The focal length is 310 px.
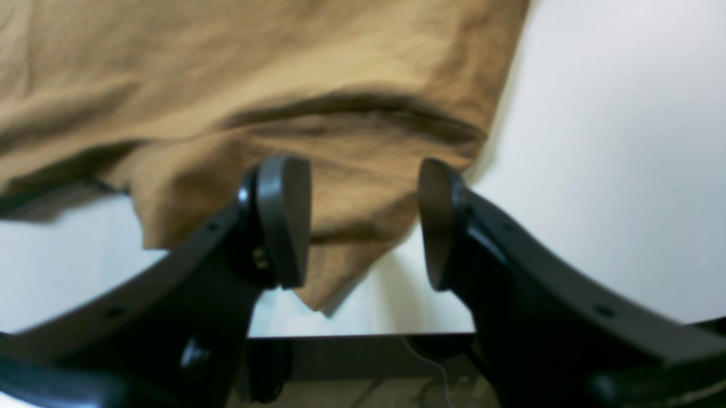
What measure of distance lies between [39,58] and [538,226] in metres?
0.265

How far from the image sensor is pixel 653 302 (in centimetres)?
18.1

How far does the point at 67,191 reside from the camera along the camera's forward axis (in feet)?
0.488

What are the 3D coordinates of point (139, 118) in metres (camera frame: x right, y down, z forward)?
(-0.109, -0.042, 0.149)

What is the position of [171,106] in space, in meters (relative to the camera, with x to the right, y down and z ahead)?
(-0.094, -0.047, 0.150)

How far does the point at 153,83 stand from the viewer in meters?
0.149

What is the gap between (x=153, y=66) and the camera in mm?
150

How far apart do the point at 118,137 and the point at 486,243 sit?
168 mm

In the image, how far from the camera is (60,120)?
0.147 m

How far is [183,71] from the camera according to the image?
151mm

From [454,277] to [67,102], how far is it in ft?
0.625

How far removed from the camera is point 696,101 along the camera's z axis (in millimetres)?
179

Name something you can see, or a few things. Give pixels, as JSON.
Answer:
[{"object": "dark floor", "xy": [363, 363]}]

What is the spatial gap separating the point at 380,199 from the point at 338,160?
0.029 m

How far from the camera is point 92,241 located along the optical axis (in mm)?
151
